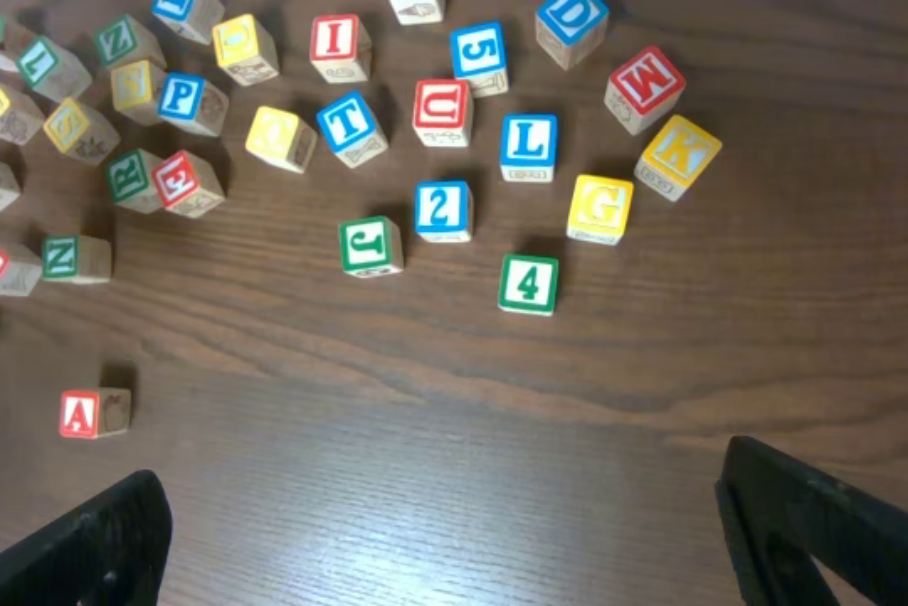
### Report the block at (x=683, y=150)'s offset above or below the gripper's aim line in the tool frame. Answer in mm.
up by 24

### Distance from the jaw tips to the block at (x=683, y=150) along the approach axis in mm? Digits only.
226

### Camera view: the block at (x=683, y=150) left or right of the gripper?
right

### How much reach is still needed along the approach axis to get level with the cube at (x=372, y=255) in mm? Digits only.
232

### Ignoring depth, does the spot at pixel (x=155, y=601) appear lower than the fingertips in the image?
yes

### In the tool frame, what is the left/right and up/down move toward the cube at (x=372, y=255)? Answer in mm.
left by 33, down by 38

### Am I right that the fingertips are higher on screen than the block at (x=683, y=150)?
no

